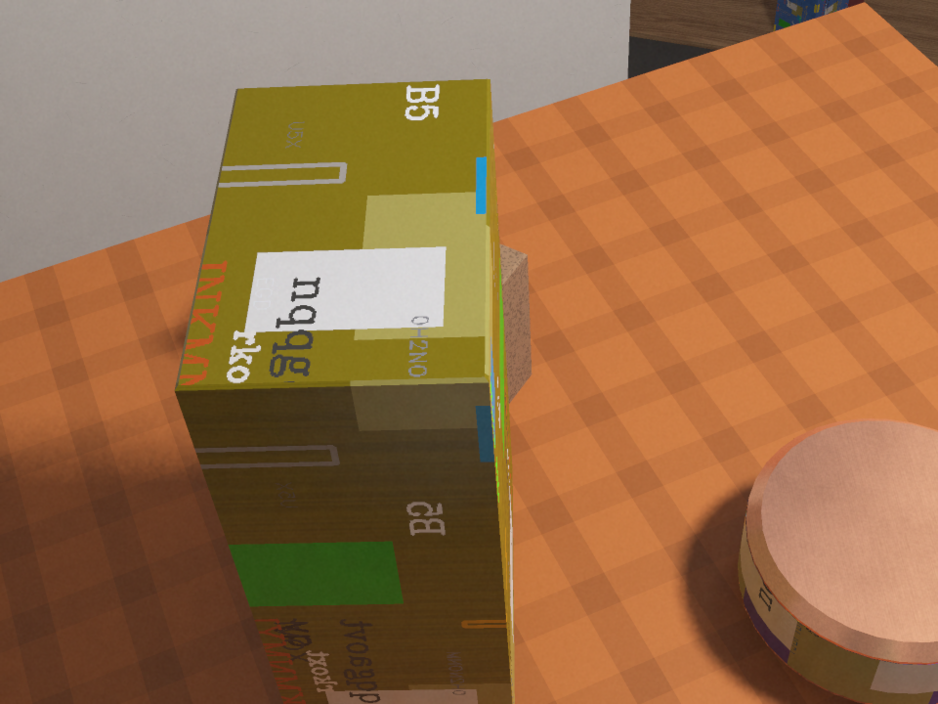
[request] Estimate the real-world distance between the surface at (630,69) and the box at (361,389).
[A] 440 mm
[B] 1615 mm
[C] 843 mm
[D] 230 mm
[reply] B
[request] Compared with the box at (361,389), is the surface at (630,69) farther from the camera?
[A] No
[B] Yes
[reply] B
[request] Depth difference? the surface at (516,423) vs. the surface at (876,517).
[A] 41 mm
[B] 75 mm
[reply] B
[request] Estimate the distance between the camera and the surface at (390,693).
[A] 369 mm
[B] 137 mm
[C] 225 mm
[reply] A
